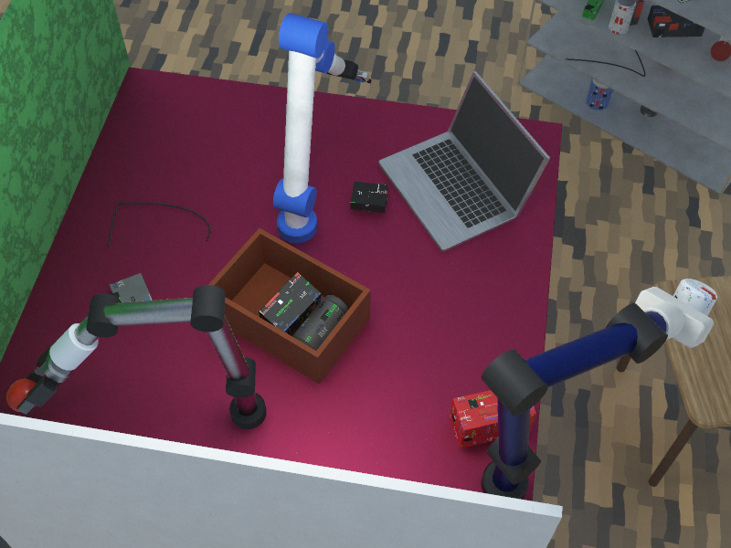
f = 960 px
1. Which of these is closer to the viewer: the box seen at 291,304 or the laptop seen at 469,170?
The box.
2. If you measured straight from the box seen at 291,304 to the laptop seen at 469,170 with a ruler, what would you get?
0.64 m.
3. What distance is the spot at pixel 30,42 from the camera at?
2.03 m.
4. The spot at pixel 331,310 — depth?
2.11 m.
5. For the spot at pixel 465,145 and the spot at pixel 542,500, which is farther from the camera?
The spot at pixel 542,500.
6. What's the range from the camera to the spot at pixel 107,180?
2.40 m.
